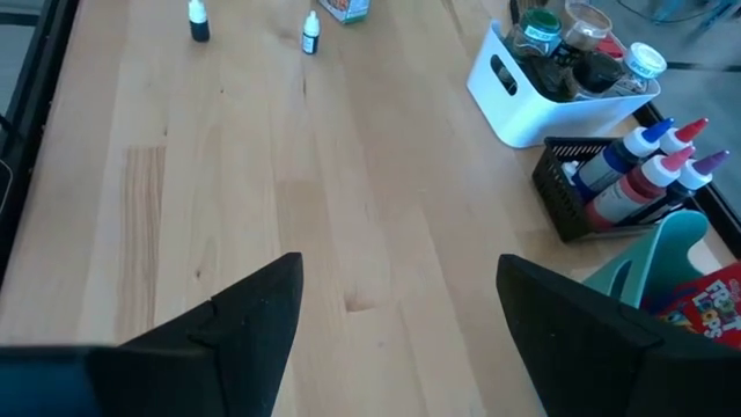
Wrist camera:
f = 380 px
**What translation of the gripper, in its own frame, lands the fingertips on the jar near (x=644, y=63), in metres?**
right: 0.287m, then up: 0.058m, then forward: 0.337m

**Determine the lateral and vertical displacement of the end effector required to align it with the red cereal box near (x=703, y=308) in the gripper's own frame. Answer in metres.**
right: 0.239m, then down: 0.114m

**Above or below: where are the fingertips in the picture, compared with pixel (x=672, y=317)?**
above

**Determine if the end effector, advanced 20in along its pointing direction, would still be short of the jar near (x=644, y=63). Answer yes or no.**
no

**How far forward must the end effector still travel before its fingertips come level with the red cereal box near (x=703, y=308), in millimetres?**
138mm

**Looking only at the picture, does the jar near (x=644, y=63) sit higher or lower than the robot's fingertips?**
higher

